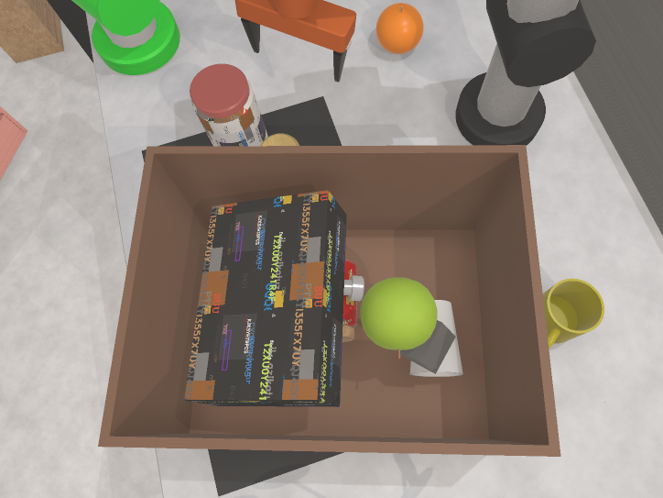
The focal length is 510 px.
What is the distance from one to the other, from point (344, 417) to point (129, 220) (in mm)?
427

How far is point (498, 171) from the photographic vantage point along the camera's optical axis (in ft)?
1.83

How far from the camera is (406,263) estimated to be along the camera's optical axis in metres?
0.71

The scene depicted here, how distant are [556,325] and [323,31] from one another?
428mm

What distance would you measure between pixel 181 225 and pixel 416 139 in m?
0.38

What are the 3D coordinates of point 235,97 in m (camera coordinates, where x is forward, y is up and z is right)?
(0.642, 0.190, -0.120)

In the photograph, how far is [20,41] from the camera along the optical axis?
1.93 m

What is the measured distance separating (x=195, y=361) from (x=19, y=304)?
1452 mm

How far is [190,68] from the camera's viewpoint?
85.1 cm

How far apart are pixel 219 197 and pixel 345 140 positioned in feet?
0.79

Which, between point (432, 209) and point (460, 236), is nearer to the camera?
point (432, 209)

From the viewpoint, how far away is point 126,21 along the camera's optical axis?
75.8 centimetres

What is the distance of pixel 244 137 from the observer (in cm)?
69.7

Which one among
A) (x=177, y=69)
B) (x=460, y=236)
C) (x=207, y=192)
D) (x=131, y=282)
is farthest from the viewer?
(x=177, y=69)

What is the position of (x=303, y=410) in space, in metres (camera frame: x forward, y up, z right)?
(0.656, -0.209, -0.036)

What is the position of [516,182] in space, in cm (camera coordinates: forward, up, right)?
(52.6, 6.9, 19.3)

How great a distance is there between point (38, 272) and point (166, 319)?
1391 mm

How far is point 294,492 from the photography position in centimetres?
62.7

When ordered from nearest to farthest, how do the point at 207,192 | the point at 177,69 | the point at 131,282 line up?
1. the point at 131,282
2. the point at 207,192
3. the point at 177,69

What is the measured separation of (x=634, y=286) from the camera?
0.69 metres

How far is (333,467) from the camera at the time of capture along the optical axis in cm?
63.4
